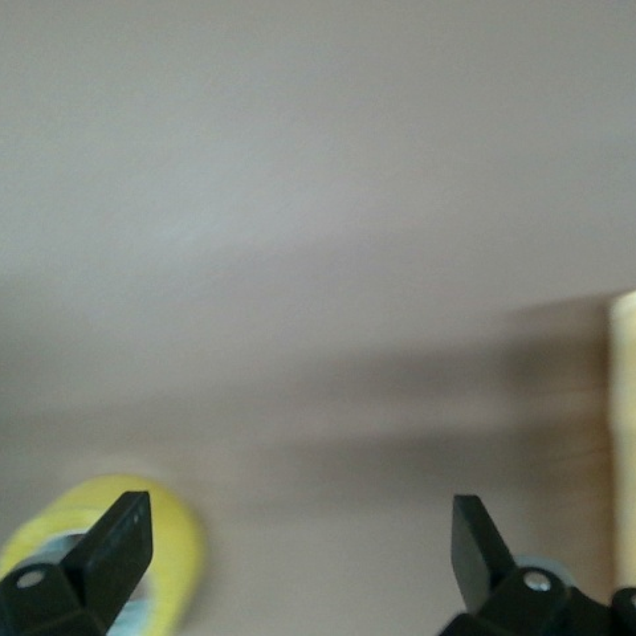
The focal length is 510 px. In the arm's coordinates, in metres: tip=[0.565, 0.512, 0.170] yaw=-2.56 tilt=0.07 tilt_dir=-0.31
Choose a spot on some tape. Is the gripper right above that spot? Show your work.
Tape: pixel (172, 537)
Where the gripper would land: (334, 395)
Error right in the image ≈ -0.107 m
Error up in the image ≈ -0.092 m
Image right, in the arm's axes = (cos(yaw), sin(yaw)) = (cos(-2.56), sin(-2.56)) = (-0.836, -0.549)
Image up, in the arm's axes = (-sin(yaw), cos(yaw)) = (0.549, -0.836)
Move = error right · image right + error up · image up = -0.107 · (-0.836, -0.549) + (-0.092) · (0.549, -0.836) = (0.039, 0.136) m
New position = tip + move = (0.565, 0.512) + (0.039, 0.136) = (0.604, 0.648) m
Distance to move = √(0.039² + 0.136²) = 0.141 m
Lined up (within 0.02 m)? 0.141 ≥ 0.02, so no
